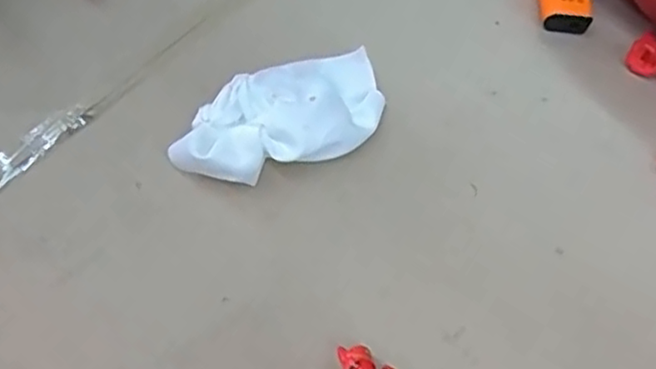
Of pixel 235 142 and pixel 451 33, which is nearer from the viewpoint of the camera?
pixel 235 142

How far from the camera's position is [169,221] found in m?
0.288

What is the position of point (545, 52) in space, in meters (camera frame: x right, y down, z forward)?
(0.108, -0.065, 0.330)

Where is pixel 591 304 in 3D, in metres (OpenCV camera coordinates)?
(0.109, 0.050, 0.277)

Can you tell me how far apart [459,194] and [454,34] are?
0.090m

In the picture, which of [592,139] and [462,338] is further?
[592,139]

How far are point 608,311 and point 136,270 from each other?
0.198m

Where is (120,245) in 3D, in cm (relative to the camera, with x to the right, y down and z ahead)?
(-9.1, 2.7, 28.1)

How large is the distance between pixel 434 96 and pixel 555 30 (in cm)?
7.6

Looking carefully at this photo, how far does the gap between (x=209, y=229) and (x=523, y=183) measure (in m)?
0.141

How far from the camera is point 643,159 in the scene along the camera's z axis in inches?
12.04

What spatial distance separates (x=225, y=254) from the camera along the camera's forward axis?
28.0 centimetres

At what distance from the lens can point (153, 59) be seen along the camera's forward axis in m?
0.324

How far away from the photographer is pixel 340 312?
10.60 inches

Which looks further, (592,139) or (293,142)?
(592,139)

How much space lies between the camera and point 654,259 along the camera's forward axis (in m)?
0.286

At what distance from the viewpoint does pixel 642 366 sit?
0.266 metres

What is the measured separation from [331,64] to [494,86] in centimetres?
7.9

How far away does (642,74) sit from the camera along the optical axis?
327 millimetres

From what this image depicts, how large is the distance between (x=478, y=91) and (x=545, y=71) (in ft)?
0.121

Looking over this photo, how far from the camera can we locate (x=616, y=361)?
0.878 feet
